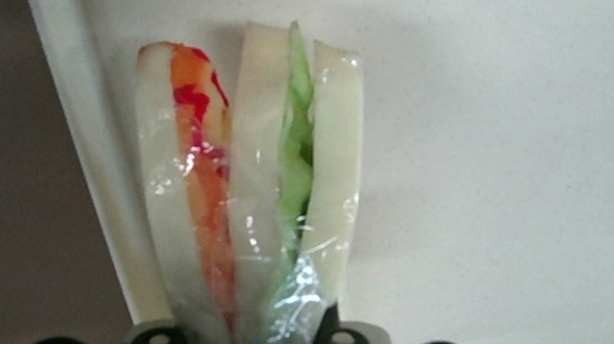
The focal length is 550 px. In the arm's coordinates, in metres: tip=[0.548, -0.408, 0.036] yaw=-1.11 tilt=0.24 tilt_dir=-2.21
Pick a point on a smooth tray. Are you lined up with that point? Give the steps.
Smooth tray: pixel (532, 59)
Where the gripper would land: (265, 230)
Offset right in the image ≈ 0.091 m
Offset up in the image ≈ 0.061 m
Image right, in the arm's axes = (cos(yaw), sin(yaw)) = (cos(-1.11), sin(-1.11)) = (0.445, -0.896)
Image up, in the arm's axes = (-sin(yaw), cos(yaw)) = (0.896, 0.445)
Move = offset right · image right + offset up · image up = 0.091 · (0.445, -0.896) + 0.061 · (0.896, 0.445) = (0.095, -0.054) m
New position = tip + move = (0.548, -0.408) + (0.095, -0.054) = (0.643, -0.462) m
Length of the move = √(0.095² + (-0.054)²) = 0.109 m
Lined up (within 0.02 m)? 0.109 ≥ 0.02, so no
